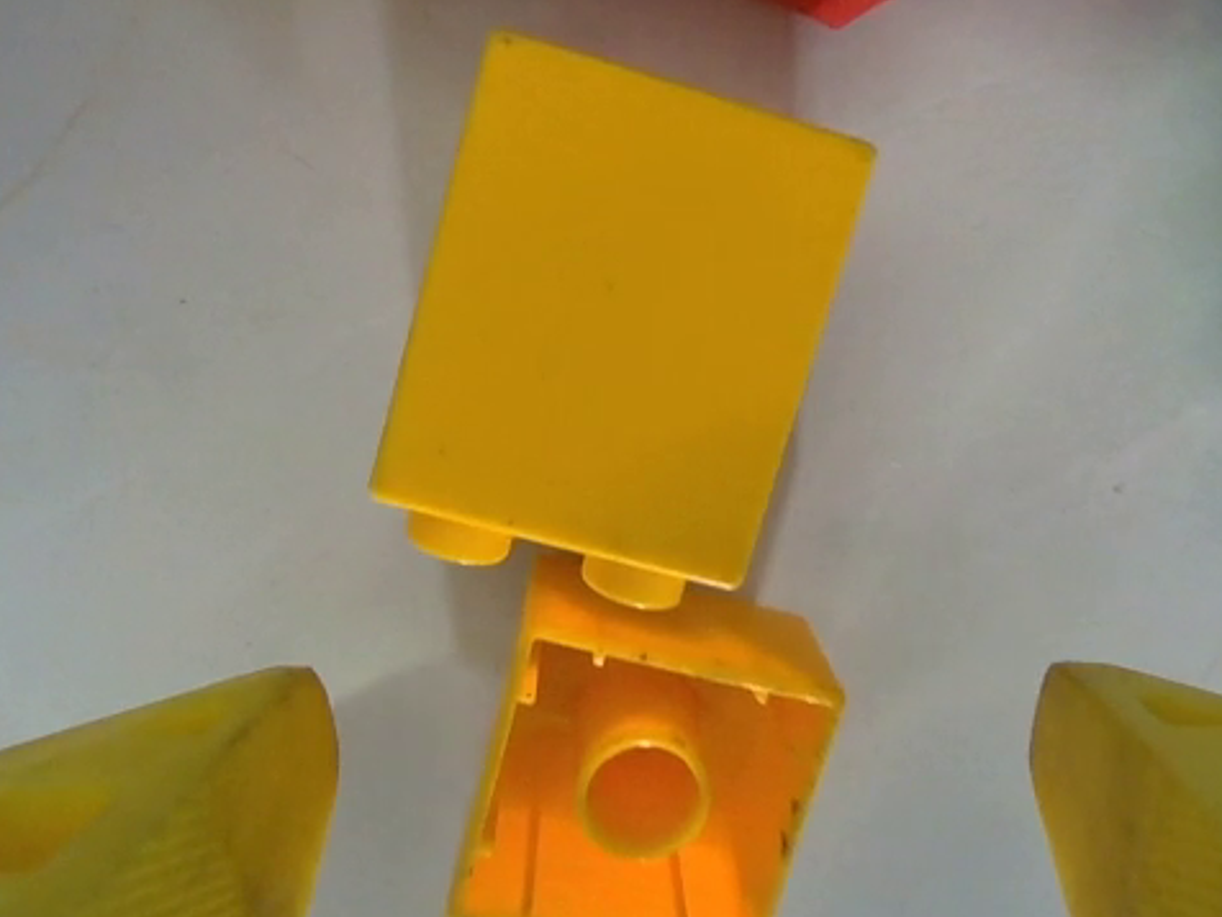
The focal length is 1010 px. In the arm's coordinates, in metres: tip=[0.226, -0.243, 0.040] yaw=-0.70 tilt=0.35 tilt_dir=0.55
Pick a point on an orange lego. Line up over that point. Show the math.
Orange lego: at (648, 807)
Going straight down, the gripper lands at: (678, 698)
Offset right in the image: about -0.004 m
Offset up in the image: about -0.012 m
Image right, in the arm's axes = (cos(yaw), sin(yaw)) = (cos(-0.70), sin(-0.70)) = (0.765, -0.644)
Image up, in the arm's axes = (-sin(yaw), cos(yaw)) = (0.644, 0.765)
Move = offset right * image right + offset up * image up = -0.004 * (0.765, -0.644) + (-0.012) * (0.644, 0.765) = (-0.011, -0.007) m
New position = tip + move = (0.226, -0.243) + (-0.011, -0.007) = (0.215, -0.250) m
Length of the move = sqrt((-0.011)^2 + (-0.007)^2) = 0.013 m
Lined up already (within 0.02 m)? 0.013 < 0.02, so yes
